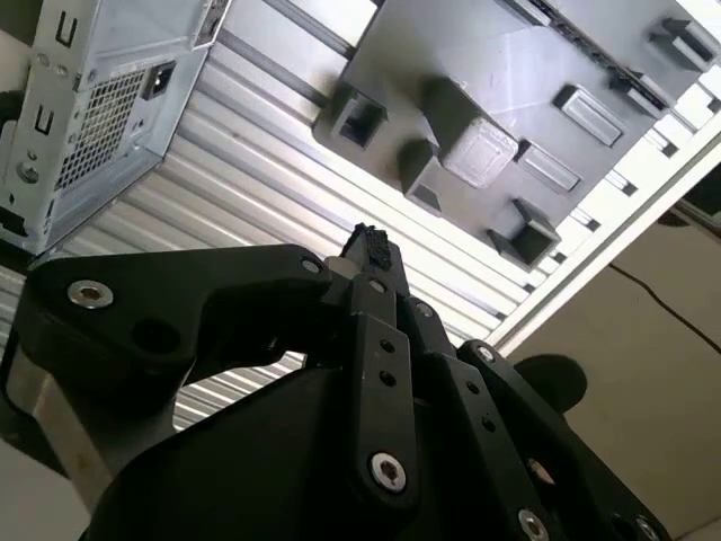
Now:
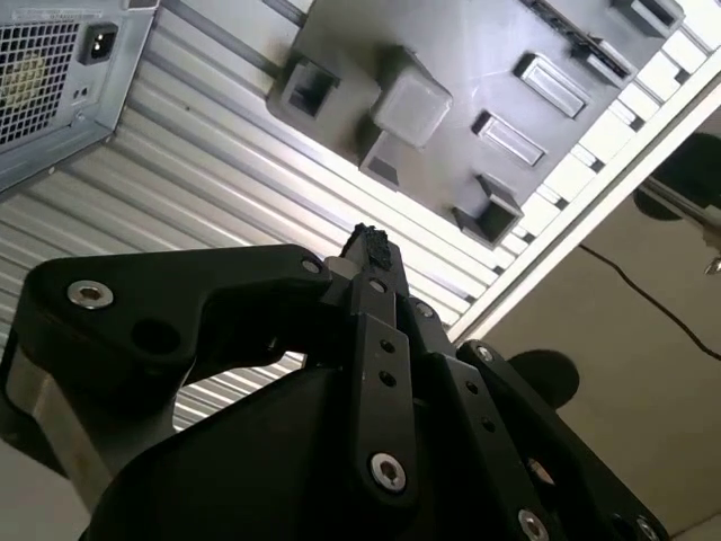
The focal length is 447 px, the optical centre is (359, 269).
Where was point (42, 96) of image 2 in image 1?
[110, 133]
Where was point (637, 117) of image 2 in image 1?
[669, 144]
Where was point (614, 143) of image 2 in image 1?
[646, 168]
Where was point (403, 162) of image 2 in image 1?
[443, 187]
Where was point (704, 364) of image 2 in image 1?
[711, 368]
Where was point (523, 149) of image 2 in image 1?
[560, 175]
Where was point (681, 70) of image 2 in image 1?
[714, 99]
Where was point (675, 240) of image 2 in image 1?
[683, 246]
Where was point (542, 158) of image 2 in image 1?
[578, 184]
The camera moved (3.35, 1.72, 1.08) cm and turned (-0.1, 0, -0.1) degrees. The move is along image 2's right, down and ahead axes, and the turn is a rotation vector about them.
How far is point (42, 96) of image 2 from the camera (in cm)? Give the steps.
In image 1: (110, 133)
Lens distortion: small
Corrected for the turn = (110, 133) rotated by (0.1, 0, 0.1) degrees = (110, 132)
Parallax in x = 110 - 42 = 68 px
Pixels from centre = 110 - 359 = -249 px
Depth = (focal length × move right - pixels from centre × move ahead) / parallax = (447 × 3.35 - (-249) × 1.08) / 68 = (1497.45 - (-268.92)) / 68 = 1766.37 / 68 = 26.0 cm
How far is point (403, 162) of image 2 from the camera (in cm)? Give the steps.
In image 1: (443, 187)
Lens distortion: small
Corrected for the turn = (443, 187) rotated by (0.1, 0, 0.1) degrees = (443, 186)
Parallax in x = 443 - 403 = 40 px
Pixels from centre = 443 - 359 = 84 px
Depth = (focal length × move right - pixels from centre × move ahead) / parallax = (447 × 3.35 - 84 × 1.08) / 40 = (1497.45 - 90.72) / 40 = 1406.73 / 40 = 35.2 cm
